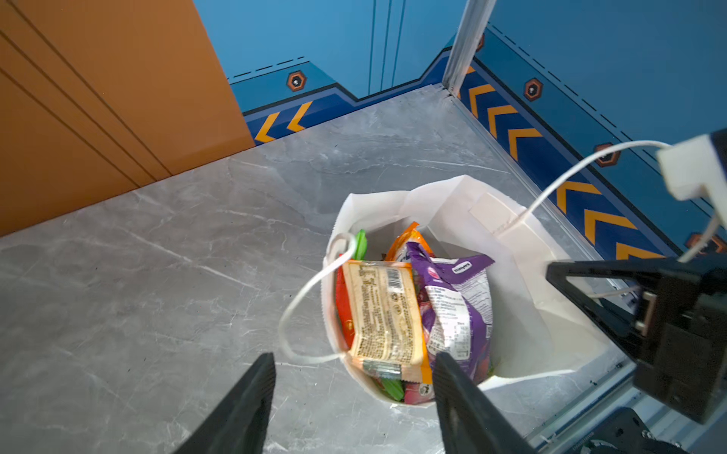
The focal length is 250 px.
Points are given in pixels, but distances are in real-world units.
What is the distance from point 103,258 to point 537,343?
71.6 centimetres

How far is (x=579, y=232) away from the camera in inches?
23.14

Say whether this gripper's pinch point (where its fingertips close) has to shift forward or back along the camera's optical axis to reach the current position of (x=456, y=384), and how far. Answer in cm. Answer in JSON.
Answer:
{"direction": "back", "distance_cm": 1.7}

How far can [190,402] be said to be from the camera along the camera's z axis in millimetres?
399

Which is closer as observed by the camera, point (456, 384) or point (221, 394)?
point (456, 384)

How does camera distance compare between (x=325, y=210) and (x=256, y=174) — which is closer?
(x=325, y=210)

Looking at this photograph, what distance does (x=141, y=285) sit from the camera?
47.5cm

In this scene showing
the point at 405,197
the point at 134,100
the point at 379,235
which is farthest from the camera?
the point at 134,100

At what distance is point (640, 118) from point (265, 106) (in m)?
0.709

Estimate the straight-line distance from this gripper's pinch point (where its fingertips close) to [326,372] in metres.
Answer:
0.375

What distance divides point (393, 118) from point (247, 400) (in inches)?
27.05

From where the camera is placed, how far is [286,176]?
1.924ft

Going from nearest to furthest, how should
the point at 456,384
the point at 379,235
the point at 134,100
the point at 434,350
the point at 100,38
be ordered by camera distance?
the point at 456,384
the point at 434,350
the point at 379,235
the point at 100,38
the point at 134,100

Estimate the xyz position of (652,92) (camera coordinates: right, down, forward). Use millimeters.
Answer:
(478, -195, 408)

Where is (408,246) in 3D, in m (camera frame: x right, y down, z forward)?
(0.055, 0.023, 0.263)

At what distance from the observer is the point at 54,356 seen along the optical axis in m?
0.422

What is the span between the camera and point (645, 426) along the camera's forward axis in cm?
36.4

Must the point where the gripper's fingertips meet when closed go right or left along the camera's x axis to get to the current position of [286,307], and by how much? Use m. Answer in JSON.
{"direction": "left", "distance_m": 0.123}

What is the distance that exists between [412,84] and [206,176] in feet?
1.937

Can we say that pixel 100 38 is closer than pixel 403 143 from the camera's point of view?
Yes

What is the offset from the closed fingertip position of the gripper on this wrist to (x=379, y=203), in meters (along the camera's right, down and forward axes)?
(0.026, -0.069, 0.166)

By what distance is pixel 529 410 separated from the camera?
40.2 cm

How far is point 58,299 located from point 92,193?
21.1cm

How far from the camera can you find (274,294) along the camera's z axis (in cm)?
47.2

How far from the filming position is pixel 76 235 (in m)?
0.515

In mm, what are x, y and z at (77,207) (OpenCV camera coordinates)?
(-607, -30, 557)

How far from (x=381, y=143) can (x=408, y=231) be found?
1.217ft
